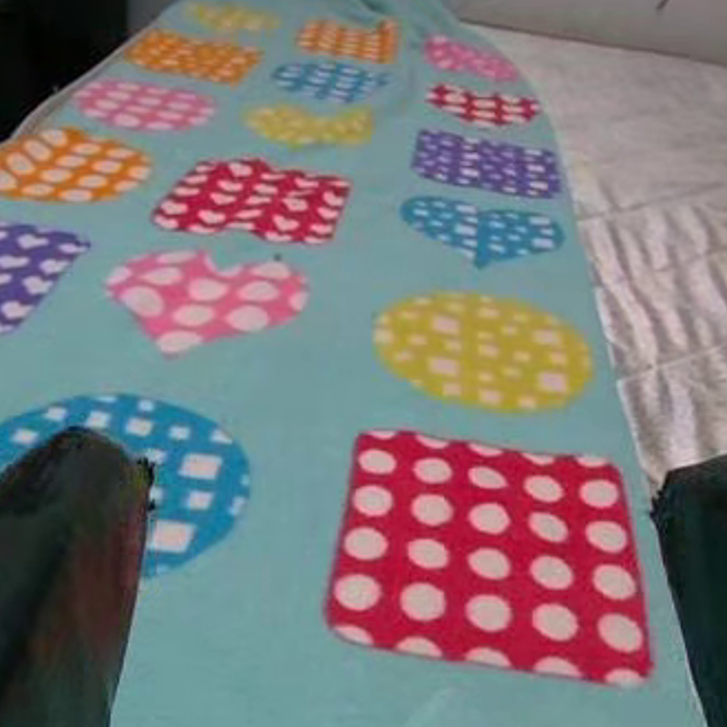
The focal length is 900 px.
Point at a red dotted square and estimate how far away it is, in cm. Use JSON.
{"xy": [480, 553], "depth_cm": 40.7}
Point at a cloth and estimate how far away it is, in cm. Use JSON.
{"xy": [279, 259], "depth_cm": 61.5}
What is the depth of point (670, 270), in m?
0.687
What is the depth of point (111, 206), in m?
0.654
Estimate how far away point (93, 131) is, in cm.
76.4
